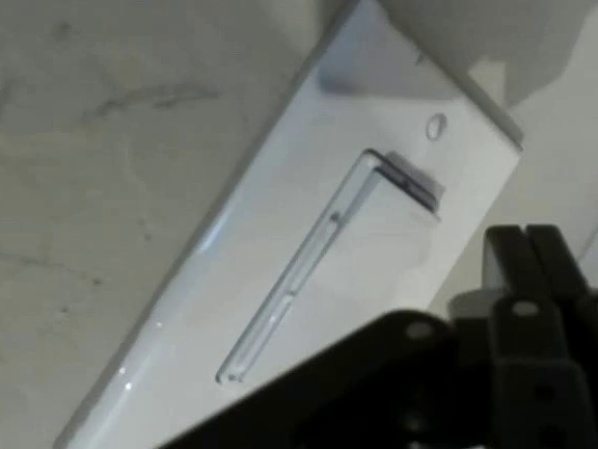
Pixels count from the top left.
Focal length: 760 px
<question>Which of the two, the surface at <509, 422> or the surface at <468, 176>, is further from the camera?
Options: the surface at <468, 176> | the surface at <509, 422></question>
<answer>the surface at <468, 176></answer>
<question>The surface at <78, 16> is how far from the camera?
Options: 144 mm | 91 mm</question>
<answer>144 mm</answer>
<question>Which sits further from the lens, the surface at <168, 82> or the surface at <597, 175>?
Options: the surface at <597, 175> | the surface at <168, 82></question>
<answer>the surface at <597, 175></answer>
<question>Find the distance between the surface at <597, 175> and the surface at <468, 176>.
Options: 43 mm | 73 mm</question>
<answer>73 mm</answer>
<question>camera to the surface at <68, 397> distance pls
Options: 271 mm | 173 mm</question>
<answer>173 mm</answer>
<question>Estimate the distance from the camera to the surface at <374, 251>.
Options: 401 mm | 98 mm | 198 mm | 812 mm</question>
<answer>198 mm</answer>
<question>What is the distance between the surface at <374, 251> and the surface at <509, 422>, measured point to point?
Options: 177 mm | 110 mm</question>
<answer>110 mm</answer>
